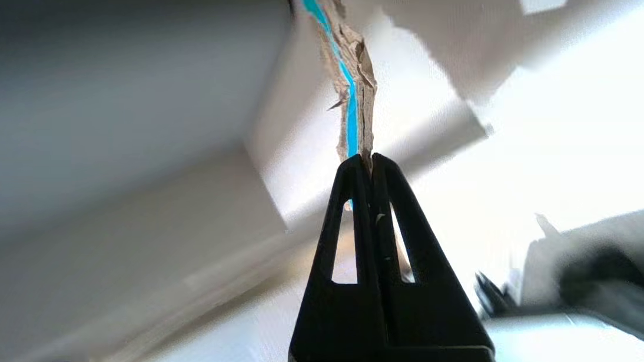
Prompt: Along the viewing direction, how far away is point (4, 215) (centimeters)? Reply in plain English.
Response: That's 32.1 centimetres.

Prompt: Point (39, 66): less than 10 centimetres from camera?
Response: no

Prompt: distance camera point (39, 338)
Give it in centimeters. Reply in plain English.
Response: Its depth is about 37.4 centimetres.

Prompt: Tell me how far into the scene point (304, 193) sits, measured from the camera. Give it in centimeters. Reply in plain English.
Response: Its depth is about 42.6 centimetres.

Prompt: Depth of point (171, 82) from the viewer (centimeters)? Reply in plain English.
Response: 26.8 centimetres from the camera.

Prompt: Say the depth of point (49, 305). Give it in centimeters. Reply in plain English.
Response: Looks like 38.2 centimetres.

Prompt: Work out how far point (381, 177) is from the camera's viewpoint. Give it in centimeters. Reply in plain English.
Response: 11.1 centimetres from the camera.

